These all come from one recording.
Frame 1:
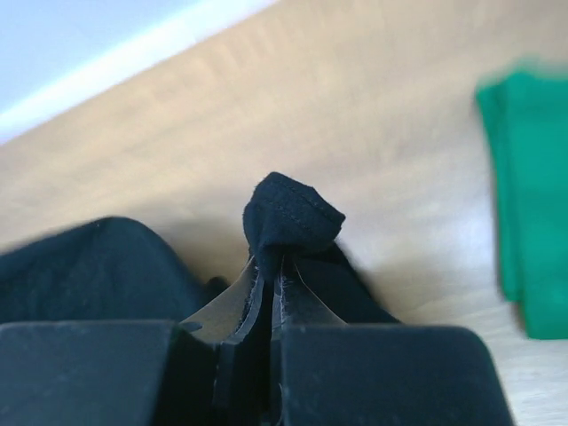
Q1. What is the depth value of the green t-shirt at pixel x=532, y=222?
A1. approximately 25.7 centimeters

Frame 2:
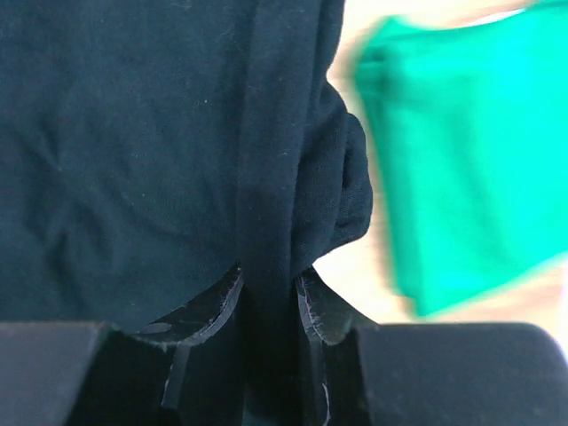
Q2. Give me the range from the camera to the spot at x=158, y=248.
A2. approximately 20.3 centimeters

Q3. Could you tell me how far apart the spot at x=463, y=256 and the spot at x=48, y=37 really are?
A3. approximately 29.5 centimeters

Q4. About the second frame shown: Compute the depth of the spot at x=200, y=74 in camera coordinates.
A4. approximately 18.4 centimeters

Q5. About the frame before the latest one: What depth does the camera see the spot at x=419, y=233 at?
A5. approximately 31.0 centimeters

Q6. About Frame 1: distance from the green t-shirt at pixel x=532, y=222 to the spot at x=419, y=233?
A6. approximately 8.4 centimeters

